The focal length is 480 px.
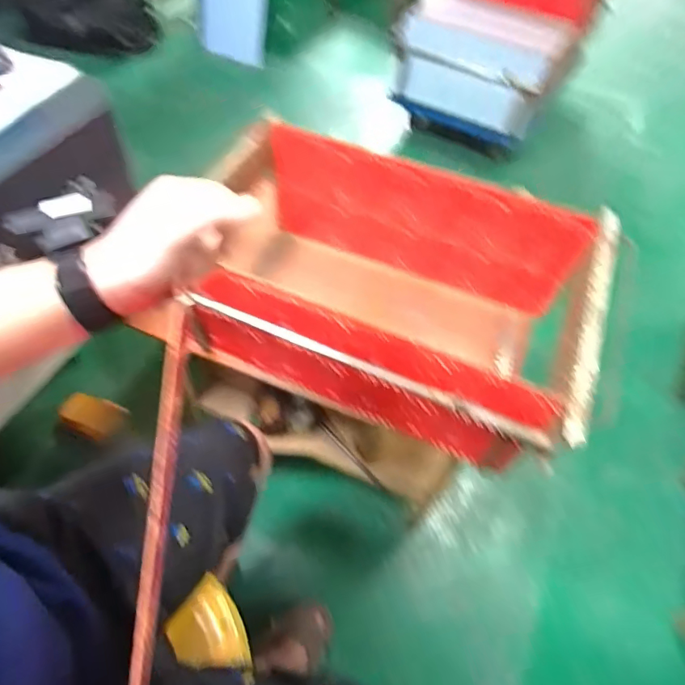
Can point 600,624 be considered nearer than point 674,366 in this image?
Yes

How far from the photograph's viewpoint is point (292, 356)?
0.72 m

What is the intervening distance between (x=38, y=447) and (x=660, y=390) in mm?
1747

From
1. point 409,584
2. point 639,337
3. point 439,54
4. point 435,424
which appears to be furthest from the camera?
point 439,54

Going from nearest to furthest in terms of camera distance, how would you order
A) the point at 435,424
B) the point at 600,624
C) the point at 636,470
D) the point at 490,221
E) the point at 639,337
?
the point at 435,424, the point at 490,221, the point at 600,624, the point at 636,470, the point at 639,337

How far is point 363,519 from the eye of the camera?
114.8 cm

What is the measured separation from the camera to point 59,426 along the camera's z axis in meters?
1.25

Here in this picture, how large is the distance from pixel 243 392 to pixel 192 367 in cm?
12.6

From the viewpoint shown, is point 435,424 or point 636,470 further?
point 636,470

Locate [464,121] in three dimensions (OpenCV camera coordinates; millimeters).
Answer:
(470, -855, 1975)

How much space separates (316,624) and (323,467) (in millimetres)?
378

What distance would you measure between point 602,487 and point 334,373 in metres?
1.01

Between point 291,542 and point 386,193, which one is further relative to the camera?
point 291,542

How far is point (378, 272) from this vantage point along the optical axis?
96.2 cm

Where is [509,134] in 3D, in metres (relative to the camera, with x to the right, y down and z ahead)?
(0.618, -0.769, 1.896)

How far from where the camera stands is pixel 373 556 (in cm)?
109.0

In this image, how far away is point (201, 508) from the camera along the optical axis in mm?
595

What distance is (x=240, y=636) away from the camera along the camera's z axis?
59.0 cm

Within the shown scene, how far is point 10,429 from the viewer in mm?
1206

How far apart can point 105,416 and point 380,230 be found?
82.7 cm

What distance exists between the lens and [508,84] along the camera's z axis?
67.69 inches

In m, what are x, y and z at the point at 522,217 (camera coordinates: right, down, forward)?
(0.275, -0.190, 0.777)

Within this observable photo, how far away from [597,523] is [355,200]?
105.7 cm
